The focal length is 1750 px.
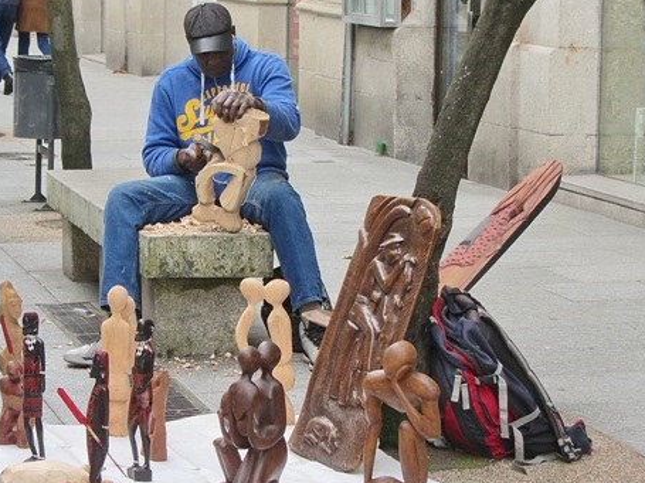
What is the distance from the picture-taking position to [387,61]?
14955 mm

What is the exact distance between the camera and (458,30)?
14336 mm

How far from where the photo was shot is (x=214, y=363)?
7.72 metres

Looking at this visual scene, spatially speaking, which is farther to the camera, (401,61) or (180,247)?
(401,61)

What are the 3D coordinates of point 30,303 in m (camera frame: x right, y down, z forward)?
(-1.50, 0.32, 8.96)

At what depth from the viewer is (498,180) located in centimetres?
1322

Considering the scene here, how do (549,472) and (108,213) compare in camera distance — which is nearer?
(549,472)

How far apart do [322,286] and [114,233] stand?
95 centimetres

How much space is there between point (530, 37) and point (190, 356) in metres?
5.79

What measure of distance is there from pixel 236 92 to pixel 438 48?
735 cm

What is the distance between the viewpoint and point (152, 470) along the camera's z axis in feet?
19.3

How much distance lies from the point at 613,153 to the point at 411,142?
8.42 ft

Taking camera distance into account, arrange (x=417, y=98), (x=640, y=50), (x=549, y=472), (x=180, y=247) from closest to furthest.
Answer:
(x=549, y=472) < (x=180, y=247) < (x=640, y=50) < (x=417, y=98)

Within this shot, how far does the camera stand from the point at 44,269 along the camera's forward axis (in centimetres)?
990

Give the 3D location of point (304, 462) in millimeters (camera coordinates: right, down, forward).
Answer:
(-64, 768, 6090)

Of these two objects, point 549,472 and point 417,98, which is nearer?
point 549,472

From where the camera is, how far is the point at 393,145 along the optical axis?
15.0m

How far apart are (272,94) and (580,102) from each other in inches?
199

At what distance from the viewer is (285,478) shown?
5912mm

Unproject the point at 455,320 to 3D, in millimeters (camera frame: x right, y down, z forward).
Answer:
(473, 282, 6250)

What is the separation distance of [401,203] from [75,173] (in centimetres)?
420

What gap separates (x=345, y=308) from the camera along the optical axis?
6.13 meters

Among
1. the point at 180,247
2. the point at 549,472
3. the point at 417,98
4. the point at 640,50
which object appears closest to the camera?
the point at 549,472
